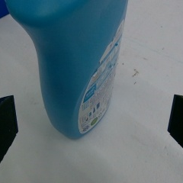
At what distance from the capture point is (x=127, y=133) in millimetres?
189

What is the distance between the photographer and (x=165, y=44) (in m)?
0.28

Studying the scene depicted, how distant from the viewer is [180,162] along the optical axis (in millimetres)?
173

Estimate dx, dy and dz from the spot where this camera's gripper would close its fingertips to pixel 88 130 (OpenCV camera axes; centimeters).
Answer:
(-0.1, 3.6, 6.8)

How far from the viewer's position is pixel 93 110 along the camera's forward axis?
0.513ft

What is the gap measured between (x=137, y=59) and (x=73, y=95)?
6.59 inches

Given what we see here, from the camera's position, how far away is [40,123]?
0.19m

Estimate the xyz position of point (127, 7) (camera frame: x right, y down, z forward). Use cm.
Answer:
(7.3, -17.1, 34.6)

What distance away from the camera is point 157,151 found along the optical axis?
17.9cm

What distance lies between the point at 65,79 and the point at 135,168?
0.12 metres

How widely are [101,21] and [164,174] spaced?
153 mm

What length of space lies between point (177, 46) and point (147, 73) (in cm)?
8.0

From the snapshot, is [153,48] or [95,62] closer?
[95,62]

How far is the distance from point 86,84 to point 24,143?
0.365 ft

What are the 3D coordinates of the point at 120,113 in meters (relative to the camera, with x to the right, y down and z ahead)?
(0.035, 0.026, 0.204)

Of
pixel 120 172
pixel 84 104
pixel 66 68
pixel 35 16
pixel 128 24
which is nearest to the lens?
pixel 35 16

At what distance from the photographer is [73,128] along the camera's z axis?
0.15 m

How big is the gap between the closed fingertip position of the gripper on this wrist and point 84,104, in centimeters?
2.5

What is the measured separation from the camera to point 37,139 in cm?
18.1

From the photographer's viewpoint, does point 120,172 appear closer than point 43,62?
No

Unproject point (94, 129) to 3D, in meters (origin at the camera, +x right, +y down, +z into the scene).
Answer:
(0.002, 0.043, 0.191)

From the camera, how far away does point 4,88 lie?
0.726 feet

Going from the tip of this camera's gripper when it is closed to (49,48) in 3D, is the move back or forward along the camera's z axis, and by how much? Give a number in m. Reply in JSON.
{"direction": "back", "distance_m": 0.018}

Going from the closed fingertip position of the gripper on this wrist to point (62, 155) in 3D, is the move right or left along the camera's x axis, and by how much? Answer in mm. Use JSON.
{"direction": "left", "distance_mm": 28}

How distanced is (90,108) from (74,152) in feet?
0.20

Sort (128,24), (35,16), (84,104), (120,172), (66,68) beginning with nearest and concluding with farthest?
(35,16), (66,68), (84,104), (120,172), (128,24)

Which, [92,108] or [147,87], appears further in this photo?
[147,87]
